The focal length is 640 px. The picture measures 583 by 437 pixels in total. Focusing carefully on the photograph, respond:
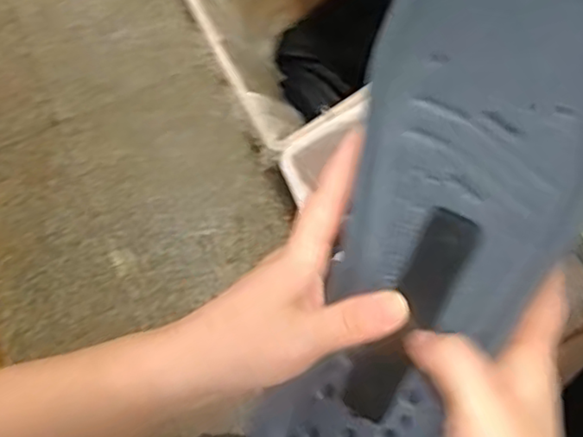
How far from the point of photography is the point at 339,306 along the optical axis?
0.304 m

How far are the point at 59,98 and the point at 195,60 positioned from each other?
1.178 ft

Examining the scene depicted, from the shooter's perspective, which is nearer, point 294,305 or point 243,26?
point 294,305

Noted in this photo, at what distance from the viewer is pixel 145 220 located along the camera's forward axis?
1554mm

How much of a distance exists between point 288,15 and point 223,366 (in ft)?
4.144

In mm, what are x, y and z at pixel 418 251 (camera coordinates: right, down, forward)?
(64, 16, 314)

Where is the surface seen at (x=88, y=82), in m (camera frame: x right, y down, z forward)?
(-0.518, -0.357, 1.702)

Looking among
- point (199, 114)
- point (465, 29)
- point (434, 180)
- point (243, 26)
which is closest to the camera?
point (465, 29)

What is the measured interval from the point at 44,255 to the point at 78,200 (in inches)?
5.65

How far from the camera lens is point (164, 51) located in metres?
1.706

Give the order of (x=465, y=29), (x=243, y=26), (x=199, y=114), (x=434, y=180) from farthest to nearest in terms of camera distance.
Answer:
(x=199, y=114), (x=243, y=26), (x=434, y=180), (x=465, y=29)

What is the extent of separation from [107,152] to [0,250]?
1.050ft

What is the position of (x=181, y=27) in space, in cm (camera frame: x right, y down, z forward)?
(-28.8, -51.7, 172.6)

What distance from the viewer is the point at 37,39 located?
1760 millimetres

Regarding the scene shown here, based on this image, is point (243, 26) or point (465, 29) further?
point (243, 26)

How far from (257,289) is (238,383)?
4.5 centimetres

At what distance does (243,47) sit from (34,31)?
715mm

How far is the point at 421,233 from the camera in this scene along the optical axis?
1.026 ft

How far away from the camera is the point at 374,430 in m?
0.331

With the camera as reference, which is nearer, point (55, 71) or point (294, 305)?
point (294, 305)

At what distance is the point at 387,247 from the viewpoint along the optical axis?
31.9cm

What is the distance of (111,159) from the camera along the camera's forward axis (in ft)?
5.233

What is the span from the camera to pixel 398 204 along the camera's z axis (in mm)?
313
